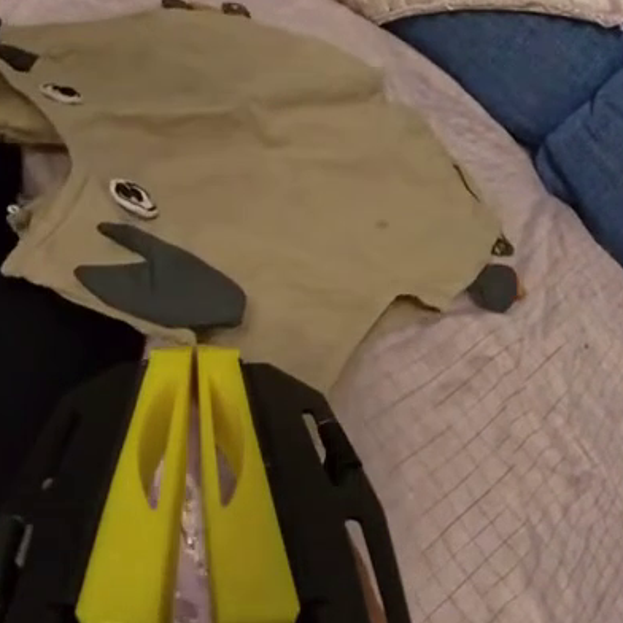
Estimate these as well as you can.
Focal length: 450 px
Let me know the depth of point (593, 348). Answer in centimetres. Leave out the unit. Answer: 53.4
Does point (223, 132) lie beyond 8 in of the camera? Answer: Yes
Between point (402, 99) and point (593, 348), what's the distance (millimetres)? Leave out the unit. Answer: 476
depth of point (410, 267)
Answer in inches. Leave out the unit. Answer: 17.4
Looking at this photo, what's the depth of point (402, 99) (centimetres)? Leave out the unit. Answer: 71.0
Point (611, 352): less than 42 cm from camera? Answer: No
